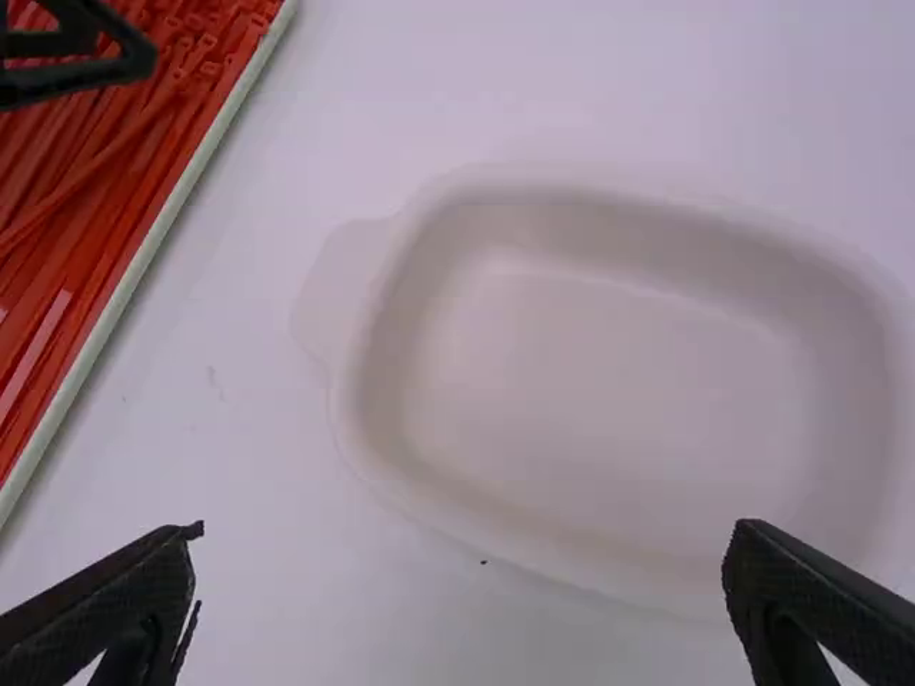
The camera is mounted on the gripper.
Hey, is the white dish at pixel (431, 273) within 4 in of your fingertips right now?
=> No
